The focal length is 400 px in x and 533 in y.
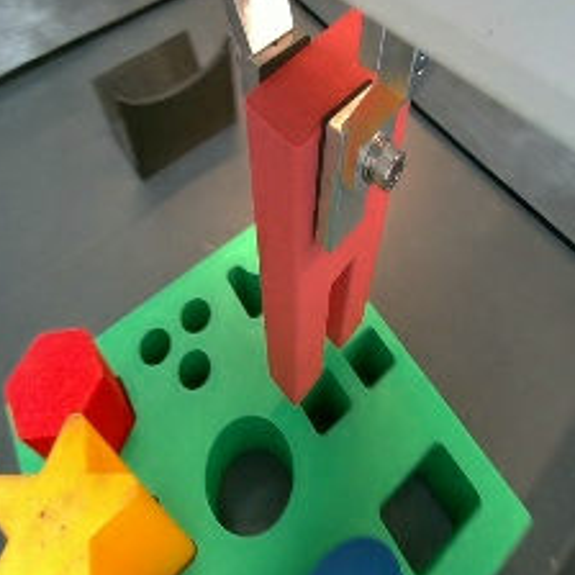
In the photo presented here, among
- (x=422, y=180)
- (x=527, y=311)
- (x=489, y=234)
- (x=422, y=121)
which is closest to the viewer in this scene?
(x=527, y=311)

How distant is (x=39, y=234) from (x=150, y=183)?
0.362 feet

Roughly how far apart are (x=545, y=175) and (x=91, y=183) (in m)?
0.448

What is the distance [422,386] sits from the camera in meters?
0.260

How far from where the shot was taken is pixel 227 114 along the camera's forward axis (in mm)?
438

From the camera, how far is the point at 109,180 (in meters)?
0.411

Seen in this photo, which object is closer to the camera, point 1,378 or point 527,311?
point 1,378

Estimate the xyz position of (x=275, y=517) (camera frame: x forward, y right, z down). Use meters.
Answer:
(0.271, -0.008, 0.115)

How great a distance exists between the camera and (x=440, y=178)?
0.409 metres

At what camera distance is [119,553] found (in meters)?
0.148

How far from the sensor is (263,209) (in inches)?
5.51

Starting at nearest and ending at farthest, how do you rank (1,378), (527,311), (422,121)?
(1,378) → (527,311) → (422,121)

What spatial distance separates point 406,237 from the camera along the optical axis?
377 mm

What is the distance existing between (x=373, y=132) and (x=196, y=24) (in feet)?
1.671

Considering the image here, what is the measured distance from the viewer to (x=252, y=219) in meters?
0.388

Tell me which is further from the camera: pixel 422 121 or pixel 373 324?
pixel 422 121

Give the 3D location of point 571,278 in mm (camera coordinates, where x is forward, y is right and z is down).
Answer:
(355, 249, -6)

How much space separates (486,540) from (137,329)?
235 millimetres

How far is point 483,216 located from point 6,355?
0.435 m

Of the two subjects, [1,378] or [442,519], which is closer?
[442,519]

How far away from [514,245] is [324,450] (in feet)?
0.816

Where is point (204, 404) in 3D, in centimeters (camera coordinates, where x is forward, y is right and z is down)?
(25.6, -5.3, 5.6)

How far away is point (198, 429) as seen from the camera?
0.249 meters
